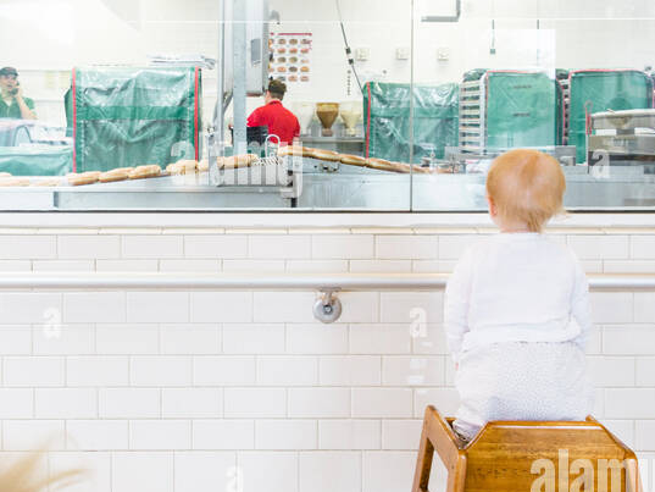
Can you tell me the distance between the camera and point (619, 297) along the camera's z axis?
10.9 feet

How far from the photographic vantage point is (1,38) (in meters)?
3.58

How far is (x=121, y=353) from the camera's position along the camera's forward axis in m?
3.20

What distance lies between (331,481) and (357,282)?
0.64 metres

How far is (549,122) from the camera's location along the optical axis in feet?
12.8

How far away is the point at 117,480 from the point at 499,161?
4.92 ft

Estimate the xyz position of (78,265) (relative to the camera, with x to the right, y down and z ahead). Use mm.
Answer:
(-746, 59, 3191)

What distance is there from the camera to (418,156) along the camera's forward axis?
3.64 meters

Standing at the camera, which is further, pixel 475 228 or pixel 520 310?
pixel 475 228

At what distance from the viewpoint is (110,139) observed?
358 centimetres

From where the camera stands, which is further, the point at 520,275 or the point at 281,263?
the point at 281,263

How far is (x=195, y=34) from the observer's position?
147 inches

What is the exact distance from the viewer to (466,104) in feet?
12.4

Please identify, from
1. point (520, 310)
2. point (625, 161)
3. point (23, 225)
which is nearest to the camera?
point (520, 310)

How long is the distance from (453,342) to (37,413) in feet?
4.36

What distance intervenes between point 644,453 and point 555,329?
1.01 m

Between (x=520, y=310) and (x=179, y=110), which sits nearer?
(x=520, y=310)

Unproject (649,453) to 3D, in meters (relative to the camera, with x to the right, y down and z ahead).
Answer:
(0.95, 0.62, 3.33)

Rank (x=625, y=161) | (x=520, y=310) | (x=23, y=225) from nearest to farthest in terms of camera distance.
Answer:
(x=520, y=310)
(x=23, y=225)
(x=625, y=161)

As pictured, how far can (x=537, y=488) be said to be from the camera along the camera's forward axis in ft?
7.11

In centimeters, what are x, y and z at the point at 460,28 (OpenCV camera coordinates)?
(47, -78, 391)

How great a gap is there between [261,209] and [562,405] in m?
1.18

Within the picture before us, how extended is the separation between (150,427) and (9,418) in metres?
0.43
